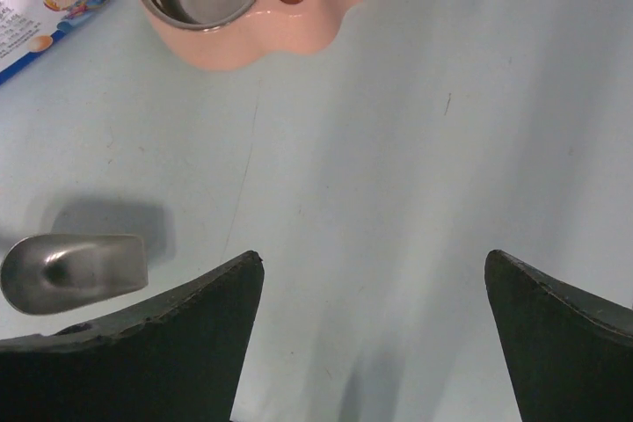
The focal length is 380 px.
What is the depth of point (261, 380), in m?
0.395
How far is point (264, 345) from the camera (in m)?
0.396
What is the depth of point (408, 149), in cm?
40.5
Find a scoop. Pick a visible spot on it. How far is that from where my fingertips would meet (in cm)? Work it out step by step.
Where the fingertips would meet: at (371, 257), depth ≈ 14.9 cm
Scoop: at (66, 272), depth ≈ 39.7 cm
Ahead = object depth - fingertip depth = 39.7 - 14.9 = 24.8 cm
Right of the fingertips ≈ -32.5 cm
Down from the fingertips ≈ 4.6 cm
Total distance = √(ahead² + right² + down²) = √(24.8² + (-32.5)² + 4.6²) = 41.1 cm
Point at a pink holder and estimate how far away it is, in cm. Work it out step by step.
Pixel: (288, 25)
Opposite edges: (160, 35), (335, 35)
Apparent size = 335 - 160 = 175 px
True size ≈ 17.9 cm
Depth = focal length · true size / apparent size = 380 · 17.9 / 175 = 38.9 cm
